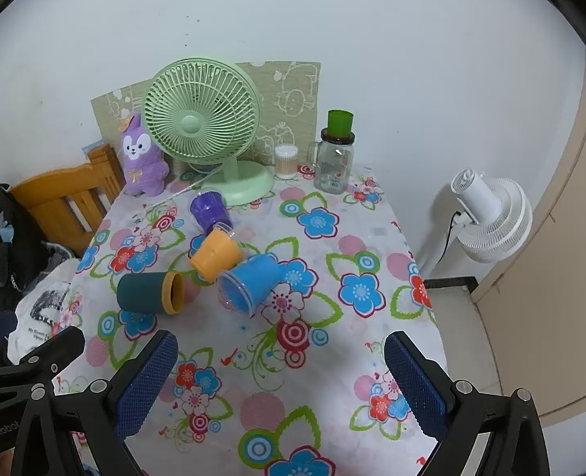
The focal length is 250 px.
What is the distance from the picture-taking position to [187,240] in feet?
1.54

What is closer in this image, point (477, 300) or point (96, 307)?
point (96, 307)

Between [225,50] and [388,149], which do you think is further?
[388,149]

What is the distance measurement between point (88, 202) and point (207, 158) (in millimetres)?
564

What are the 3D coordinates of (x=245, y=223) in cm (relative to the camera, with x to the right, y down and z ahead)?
(-9.6, -3.1, 50.2)

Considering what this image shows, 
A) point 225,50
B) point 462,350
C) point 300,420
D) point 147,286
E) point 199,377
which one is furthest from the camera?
point 462,350

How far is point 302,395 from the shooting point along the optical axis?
280 millimetres

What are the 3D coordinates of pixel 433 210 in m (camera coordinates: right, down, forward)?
(0.518, -0.111, 0.814)

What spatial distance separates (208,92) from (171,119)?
82 mm

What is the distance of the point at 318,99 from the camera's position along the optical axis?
0.55 meters

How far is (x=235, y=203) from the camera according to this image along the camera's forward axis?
0.54 meters

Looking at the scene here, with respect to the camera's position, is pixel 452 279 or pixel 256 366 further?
pixel 452 279

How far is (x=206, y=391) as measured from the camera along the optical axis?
276 millimetres

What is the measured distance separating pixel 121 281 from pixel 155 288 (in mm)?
74

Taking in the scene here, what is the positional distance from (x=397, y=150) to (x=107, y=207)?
956 millimetres

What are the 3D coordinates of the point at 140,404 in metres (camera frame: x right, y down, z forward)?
(-0.055, 0.059, 0.062)

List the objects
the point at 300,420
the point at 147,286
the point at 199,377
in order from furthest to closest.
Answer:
the point at 147,286
the point at 199,377
the point at 300,420

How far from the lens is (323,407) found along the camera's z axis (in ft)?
0.88

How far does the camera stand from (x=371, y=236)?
48.5 centimetres

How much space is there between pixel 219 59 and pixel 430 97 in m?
0.54

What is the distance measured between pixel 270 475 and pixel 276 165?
0.62 m

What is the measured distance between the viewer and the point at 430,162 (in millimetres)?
675

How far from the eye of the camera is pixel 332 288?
39.9cm
